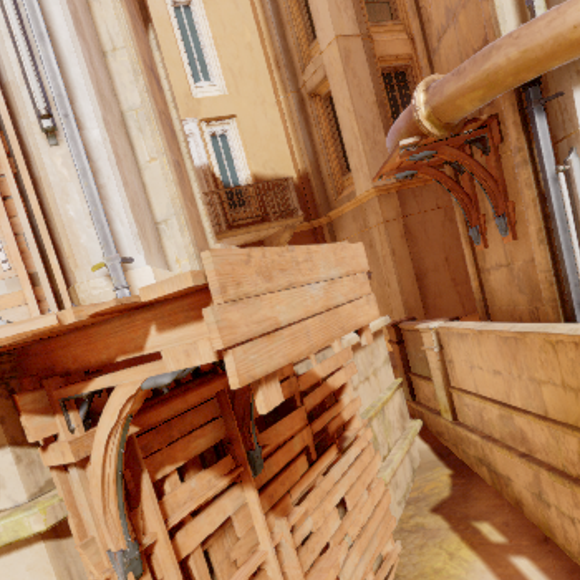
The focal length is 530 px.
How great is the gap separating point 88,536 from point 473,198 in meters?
7.20

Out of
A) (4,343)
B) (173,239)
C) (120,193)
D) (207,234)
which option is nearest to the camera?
(4,343)

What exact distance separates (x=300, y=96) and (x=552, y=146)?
1230 centimetres

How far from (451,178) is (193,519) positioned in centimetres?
654

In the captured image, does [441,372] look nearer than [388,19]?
Yes

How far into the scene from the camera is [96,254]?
16.8 ft

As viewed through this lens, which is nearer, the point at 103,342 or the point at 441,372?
the point at 103,342

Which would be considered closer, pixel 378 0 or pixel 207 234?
pixel 207 234

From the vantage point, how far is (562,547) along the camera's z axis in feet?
21.8

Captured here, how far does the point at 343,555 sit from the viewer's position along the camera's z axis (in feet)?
17.9

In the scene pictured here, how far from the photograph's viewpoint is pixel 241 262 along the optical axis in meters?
2.52

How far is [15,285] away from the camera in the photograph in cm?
512

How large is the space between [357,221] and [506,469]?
9.82 meters

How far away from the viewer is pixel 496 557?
22.3 ft

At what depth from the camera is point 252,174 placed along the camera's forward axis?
57.0ft

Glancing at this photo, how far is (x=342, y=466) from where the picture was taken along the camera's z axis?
6.33m

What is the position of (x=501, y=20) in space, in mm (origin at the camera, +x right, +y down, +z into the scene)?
(2332, -2888, 6497)

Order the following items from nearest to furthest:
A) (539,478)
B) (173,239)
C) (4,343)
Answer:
(4,343)
(173,239)
(539,478)

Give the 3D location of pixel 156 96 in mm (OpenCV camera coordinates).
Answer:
(-1878, -2606, 7970)

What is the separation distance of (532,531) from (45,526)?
6871 millimetres

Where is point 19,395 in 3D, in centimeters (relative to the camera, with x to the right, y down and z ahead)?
(-147, 59, 280)

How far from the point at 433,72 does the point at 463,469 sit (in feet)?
22.0

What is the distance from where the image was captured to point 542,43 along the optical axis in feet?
18.6
